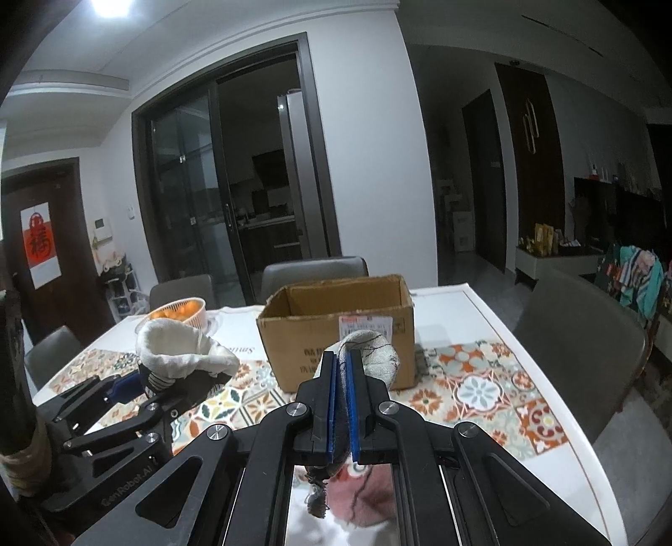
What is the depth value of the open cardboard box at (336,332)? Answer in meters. 0.360 m
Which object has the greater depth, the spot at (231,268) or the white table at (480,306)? the spot at (231,268)
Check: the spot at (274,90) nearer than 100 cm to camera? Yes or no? no
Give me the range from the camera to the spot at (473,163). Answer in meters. 2.826 m
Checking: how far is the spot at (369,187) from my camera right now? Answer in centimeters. 140.4 cm
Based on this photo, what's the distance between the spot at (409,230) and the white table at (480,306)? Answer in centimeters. 96.8 cm
